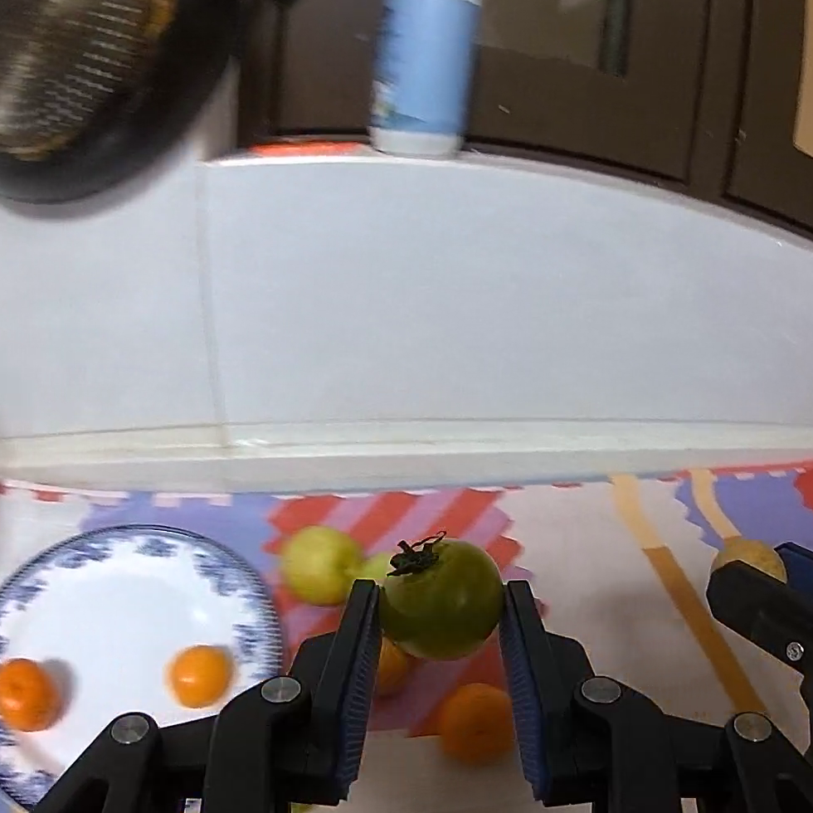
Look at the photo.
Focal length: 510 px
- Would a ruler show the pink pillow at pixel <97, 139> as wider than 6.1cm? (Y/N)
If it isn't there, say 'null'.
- null
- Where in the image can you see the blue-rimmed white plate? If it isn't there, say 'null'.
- <114, 591>
